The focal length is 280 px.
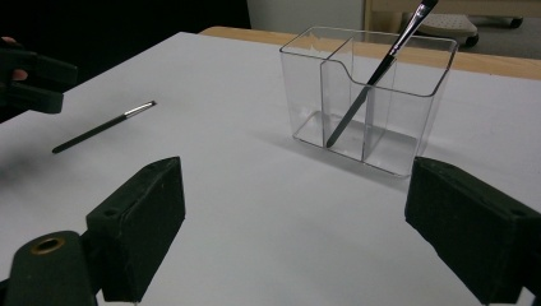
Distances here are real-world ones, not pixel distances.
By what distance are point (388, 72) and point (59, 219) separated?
0.346 metres

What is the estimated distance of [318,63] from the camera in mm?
222

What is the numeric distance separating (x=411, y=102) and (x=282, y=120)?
0.544 feet

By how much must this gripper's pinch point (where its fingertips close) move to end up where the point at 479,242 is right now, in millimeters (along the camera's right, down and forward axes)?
(44, 16, -42)

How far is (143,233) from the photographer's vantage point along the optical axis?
0.231 feet

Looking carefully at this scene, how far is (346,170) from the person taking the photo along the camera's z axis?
0.868 ft

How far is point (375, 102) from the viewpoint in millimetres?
212

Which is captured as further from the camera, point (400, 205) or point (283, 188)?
point (283, 188)

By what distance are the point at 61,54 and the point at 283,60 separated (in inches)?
48.29

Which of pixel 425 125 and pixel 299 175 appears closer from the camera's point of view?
pixel 425 125

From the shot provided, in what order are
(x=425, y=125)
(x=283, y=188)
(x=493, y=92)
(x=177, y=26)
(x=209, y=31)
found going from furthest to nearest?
1. (x=177, y=26)
2. (x=209, y=31)
3. (x=493, y=92)
4. (x=283, y=188)
5. (x=425, y=125)

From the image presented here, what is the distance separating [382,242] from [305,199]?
0.232ft

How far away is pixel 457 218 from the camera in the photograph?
0.251ft

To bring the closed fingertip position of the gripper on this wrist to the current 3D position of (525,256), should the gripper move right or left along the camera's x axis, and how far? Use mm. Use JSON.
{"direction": "right", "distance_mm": 50}

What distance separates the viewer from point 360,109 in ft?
0.738

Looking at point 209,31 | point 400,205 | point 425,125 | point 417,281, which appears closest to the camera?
point 417,281

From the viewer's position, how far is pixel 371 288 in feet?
0.606

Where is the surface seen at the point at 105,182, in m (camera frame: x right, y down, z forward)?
(-0.183, 0.033, 0.306)

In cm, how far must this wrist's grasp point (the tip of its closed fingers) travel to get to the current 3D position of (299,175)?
15.8

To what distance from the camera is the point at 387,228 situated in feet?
0.703

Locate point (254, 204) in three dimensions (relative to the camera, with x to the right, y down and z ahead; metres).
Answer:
(-0.014, 0.047, 0.252)

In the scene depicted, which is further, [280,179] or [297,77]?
[280,179]

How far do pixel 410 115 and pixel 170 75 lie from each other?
1.345 ft

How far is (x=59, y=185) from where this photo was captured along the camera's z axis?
316mm

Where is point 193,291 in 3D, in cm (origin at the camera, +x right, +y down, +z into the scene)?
(-5.6, 10.2, 20.3)

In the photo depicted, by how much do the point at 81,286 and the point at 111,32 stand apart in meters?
1.456

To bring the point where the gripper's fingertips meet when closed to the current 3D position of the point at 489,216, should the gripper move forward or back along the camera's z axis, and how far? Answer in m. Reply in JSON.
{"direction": "back", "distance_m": 0.046}
